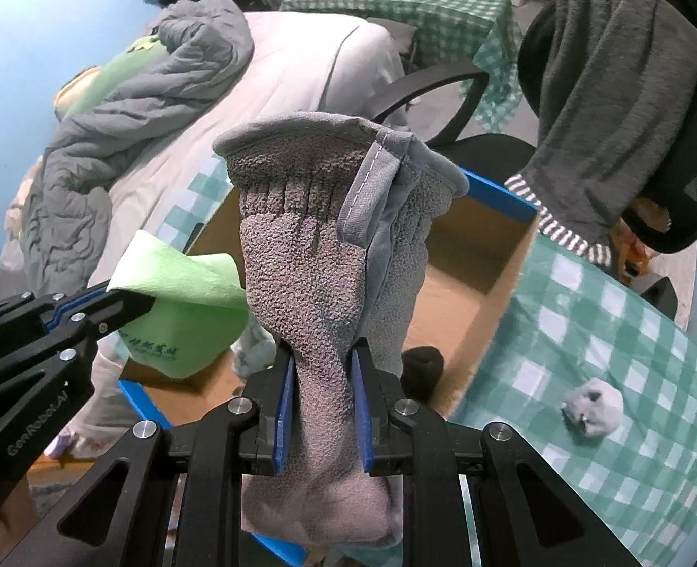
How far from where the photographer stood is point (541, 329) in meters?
0.261

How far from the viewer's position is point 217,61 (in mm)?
716

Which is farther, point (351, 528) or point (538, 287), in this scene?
point (538, 287)

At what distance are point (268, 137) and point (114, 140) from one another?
107.5 cm

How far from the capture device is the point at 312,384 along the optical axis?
0.306 ft

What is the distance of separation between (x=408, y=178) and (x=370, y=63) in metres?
1.032

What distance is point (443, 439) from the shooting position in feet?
0.213

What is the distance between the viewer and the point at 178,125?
31.95 inches

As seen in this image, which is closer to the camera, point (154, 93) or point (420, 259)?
point (420, 259)

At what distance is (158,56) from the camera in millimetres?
812

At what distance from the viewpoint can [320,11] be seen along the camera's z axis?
1121 millimetres

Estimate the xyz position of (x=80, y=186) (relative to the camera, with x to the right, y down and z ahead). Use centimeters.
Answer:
(-90.0, -32.3, 73.3)

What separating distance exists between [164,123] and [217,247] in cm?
82.8

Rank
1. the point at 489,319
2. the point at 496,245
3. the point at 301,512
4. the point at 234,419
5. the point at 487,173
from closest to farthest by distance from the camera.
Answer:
the point at 234,419, the point at 301,512, the point at 489,319, the point at 496,245, the point at 487,173

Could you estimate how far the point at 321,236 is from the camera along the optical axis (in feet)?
0.314

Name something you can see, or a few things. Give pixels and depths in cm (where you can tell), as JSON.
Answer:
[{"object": "grey fluffy ball", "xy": [592, 405]}, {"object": "grey fleece glove", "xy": [326, 256], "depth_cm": 9.6}, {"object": "dark balled sock", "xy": [420, 360], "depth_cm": 25.5}]

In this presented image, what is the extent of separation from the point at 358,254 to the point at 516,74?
1.604 m

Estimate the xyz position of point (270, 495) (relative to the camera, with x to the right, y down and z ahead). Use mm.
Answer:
(-26, 77, 92)
